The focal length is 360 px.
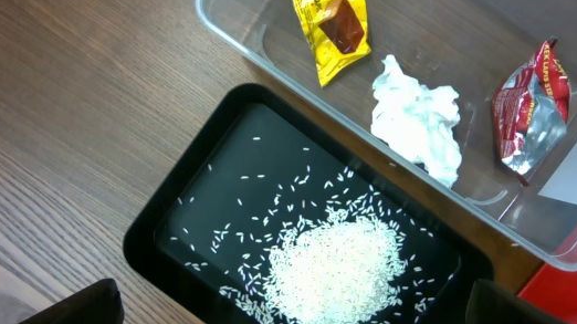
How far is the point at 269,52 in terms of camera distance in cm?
33.2

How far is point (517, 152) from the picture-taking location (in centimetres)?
28.4

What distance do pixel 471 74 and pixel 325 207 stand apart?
0.18 m

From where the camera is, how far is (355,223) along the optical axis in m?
0.33

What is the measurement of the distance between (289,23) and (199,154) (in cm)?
14.4

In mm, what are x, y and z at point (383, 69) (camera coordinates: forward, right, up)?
(328, 87, 85)

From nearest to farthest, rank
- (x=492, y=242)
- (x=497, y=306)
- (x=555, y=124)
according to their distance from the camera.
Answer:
1. (x=497, y=306)
2. (x=555, y=124)
3. (x=492, y=242)

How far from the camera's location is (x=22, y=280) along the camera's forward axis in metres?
0.35

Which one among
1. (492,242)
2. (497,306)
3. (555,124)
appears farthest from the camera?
(492,242)

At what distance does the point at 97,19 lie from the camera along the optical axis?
0.34 meters

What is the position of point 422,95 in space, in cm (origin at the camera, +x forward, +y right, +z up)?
(29.8, 11.2, 5.5)

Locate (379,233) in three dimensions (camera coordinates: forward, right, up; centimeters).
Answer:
(32.7, 8.4, -6.6)

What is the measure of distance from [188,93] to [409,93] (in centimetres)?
19.8

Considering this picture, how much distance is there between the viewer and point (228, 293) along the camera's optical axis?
33.6 cm

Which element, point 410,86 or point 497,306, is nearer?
point 497,306

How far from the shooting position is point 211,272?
336mm

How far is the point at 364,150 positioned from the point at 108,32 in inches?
10.29

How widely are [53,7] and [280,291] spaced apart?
340 millimetres

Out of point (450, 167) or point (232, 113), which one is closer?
point (450, 167)

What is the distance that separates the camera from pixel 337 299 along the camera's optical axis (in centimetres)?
33.0

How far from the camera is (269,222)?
13.08 inches

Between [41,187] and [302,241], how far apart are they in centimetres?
25.3

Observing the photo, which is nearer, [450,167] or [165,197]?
[450,167]
